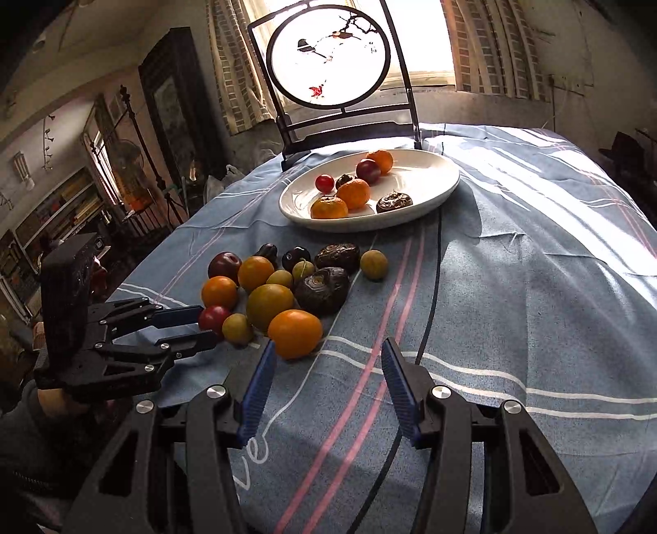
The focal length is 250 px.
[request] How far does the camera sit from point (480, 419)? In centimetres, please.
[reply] About 6.5 centimetres.
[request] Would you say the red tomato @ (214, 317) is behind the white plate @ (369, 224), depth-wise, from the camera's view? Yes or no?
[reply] No
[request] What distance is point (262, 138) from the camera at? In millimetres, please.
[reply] 1377 millimetres from the camera.
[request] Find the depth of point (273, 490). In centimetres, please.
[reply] Point (273, 490) sits about 10.0 centimetres away.
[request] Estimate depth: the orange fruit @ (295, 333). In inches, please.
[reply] I'd say 6.6 inches.
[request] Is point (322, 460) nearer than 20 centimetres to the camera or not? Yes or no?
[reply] Yes
